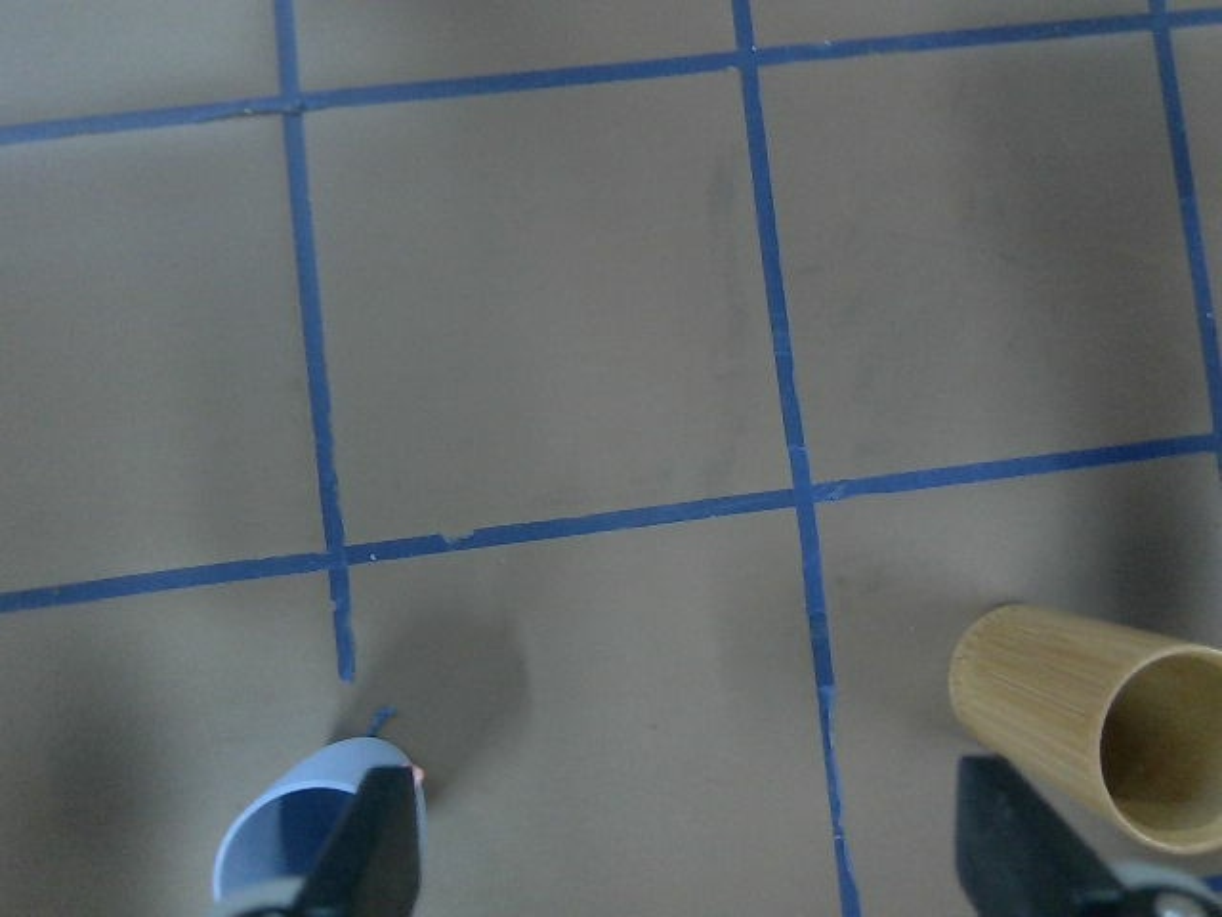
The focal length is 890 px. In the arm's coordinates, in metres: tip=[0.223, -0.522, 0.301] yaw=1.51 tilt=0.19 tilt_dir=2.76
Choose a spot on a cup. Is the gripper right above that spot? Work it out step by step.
Cup: at (1100, 707)
Spot straight below the gripper: (606, 609)
Error right in the image ≈ 0.187 m
Error up in the image ≈ -0.030 m
Image right, in the arm's axes = (cos(yaw), sin(yaw)) = (cos(1.51), sin(1.51)) = (0.061, 0.998)
Image up, in the arm's axes = (-sin(yaw), cos(yaw)) = (-0.998, 0.061)
Move = error right * image right + error up * image up = 0.187 * (0.061, 0.998) + (-0.030) * (-0.998, 0.061) = (0.041, 0.185) m
New position = tip + move = (0.223, -0.522) + (0.041, 0.185) = (0.264, -0.337) m
Length of the move = sqrt(0.041^2 + 0.185^2) = 0.189 m
Lined up (within 0.02 m)? 0.189 >= 0.02, so no
